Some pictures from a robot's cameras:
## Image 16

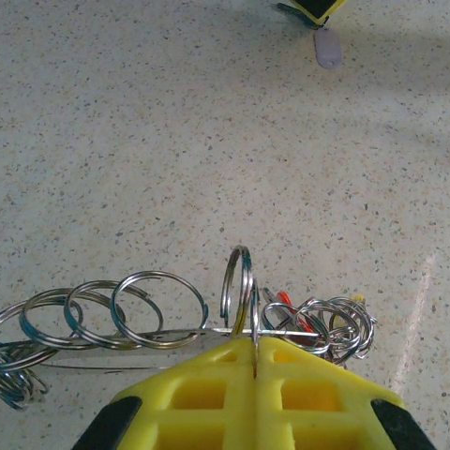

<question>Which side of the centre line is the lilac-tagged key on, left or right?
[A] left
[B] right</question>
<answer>B</answer>
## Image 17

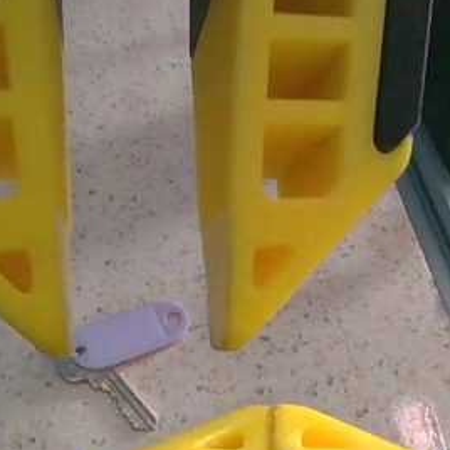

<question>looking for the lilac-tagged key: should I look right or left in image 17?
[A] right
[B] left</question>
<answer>B</answer>
